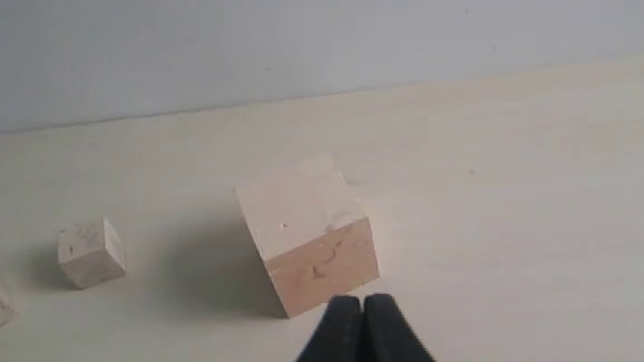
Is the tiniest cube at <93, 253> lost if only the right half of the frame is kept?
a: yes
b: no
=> a
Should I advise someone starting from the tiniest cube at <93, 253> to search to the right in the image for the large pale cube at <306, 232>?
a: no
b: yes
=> b
